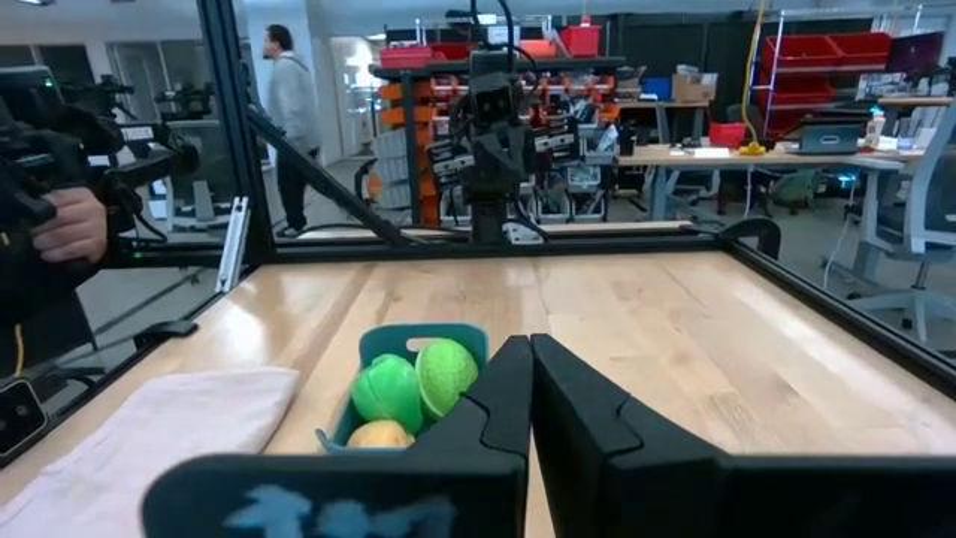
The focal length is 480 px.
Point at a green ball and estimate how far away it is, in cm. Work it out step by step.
Location: (386, 395)
Edges: (354, 379), (419, 399)
Apparent size = sqrt((419 - 354)^2 + (399 - 379)^2) = 68 px
Real size: about 4.8 cm
Distance = focal length * real size / apparent size = 480 * 4.8 / 68 = 33.9 cm
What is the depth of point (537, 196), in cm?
219.8
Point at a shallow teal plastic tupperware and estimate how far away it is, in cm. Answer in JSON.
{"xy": [386, 338], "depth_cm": 39.1}
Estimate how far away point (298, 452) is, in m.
0.339
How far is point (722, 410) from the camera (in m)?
0.371
